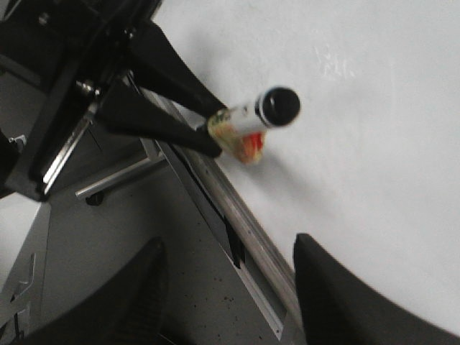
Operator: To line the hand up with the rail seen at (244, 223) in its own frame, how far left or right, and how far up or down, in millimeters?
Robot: right: 10 mm; down: 64 mm
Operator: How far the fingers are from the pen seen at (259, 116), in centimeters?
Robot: 6.1 cm
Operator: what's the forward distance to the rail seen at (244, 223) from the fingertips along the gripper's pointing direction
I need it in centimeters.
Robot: 13.5 cm
